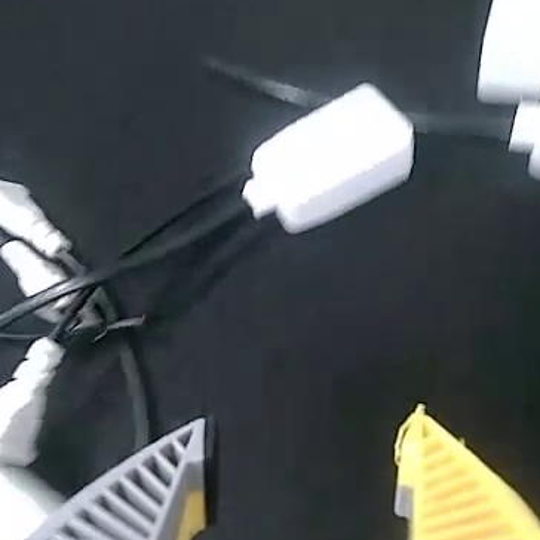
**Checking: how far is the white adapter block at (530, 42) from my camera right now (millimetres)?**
229 mm

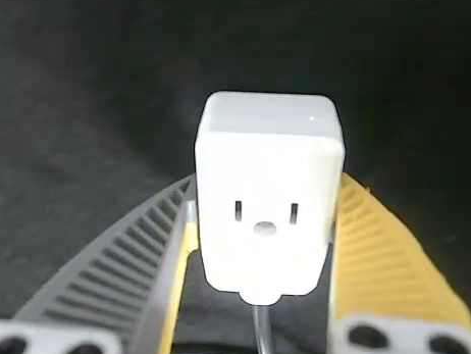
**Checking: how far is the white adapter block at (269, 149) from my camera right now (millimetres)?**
94 mm

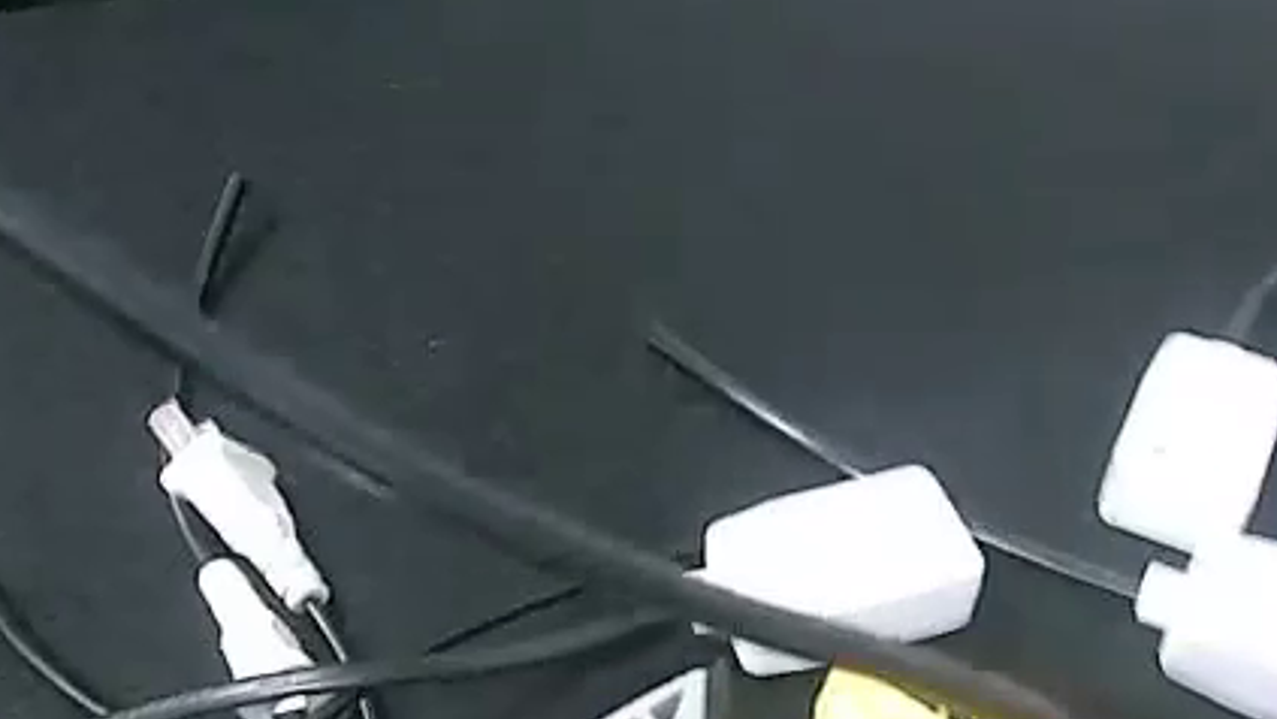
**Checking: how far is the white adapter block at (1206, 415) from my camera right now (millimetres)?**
294 mm

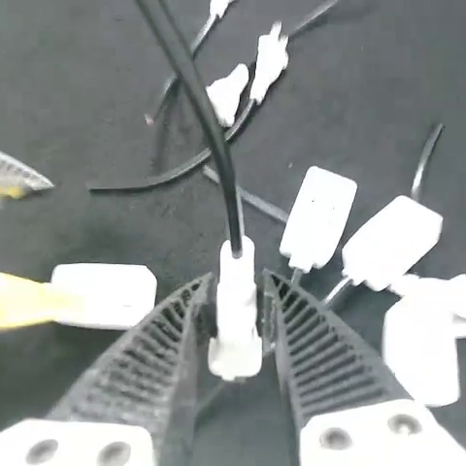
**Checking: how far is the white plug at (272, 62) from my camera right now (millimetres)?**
294 mm

